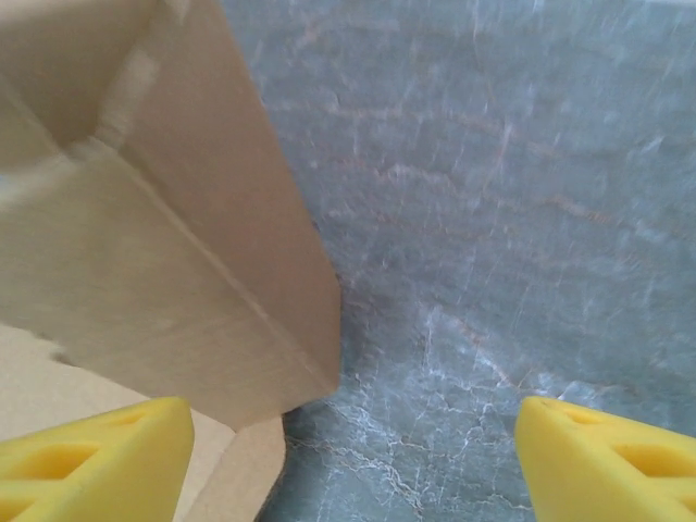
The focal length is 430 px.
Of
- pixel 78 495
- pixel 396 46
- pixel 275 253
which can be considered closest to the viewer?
pixel 78 495

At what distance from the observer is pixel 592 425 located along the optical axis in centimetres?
7.6

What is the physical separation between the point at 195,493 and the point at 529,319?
7.03 inches

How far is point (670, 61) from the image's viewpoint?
0.705 feet

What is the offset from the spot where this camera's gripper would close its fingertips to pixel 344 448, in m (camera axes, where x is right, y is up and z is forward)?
(-0.004, -0.053, 0.103)

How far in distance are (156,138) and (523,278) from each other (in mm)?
170

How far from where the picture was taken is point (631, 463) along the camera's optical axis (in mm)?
70

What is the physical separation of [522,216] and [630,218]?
4.6cm

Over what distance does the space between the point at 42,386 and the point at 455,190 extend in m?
0.27

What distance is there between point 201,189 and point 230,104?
30 millimetres

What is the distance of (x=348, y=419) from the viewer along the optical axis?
20.1 cm

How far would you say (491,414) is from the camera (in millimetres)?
183

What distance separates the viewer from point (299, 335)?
14.8 cm

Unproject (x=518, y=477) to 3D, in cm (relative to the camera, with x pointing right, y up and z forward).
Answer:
(6.7, -9.0, 17.1)

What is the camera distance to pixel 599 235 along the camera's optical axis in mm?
195

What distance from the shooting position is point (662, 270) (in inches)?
7.16

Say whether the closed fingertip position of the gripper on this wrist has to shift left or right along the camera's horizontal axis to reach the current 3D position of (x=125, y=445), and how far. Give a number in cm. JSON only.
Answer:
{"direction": "left", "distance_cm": 3.8}

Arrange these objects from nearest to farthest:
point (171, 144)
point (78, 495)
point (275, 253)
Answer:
point (78, 495) < point (171, 144) < point (275, 253)

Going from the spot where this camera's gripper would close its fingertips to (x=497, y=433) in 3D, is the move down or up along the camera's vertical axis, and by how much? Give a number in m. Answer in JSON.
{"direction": "down", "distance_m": 0.039}

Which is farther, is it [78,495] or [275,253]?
[275,253]

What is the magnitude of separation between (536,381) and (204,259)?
151mm

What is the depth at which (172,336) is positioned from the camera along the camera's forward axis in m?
0.12

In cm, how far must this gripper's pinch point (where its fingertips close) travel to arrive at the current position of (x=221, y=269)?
4.6

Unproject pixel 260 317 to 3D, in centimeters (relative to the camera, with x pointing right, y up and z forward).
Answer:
(-2.6, -1.7, 12.2)

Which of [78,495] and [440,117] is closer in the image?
[78,495]

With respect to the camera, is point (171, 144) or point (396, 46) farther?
point (396, 46)

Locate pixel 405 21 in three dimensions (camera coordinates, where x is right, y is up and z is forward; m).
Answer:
(0.035, 0.158, 0.282)
